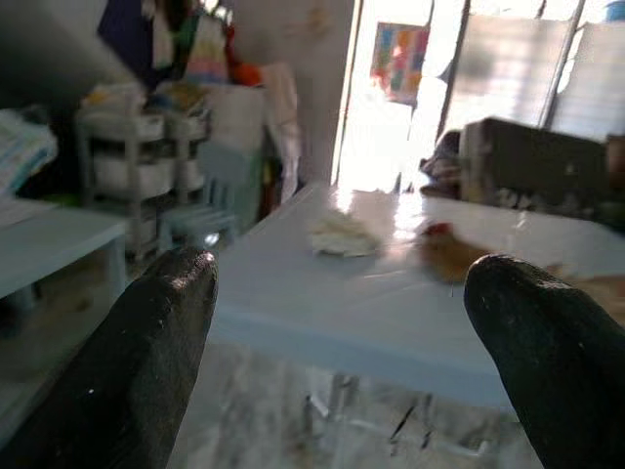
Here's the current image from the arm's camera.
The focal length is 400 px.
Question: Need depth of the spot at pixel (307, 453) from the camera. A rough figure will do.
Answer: approximately 44 inches

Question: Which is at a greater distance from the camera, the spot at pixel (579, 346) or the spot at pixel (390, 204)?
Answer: the spot at pixel (390, 204)

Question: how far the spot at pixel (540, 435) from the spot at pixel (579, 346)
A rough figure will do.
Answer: approximately 1 inch

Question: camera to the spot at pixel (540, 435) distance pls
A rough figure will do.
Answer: approximately 3 inches

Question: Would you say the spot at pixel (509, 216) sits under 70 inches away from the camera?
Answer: yes

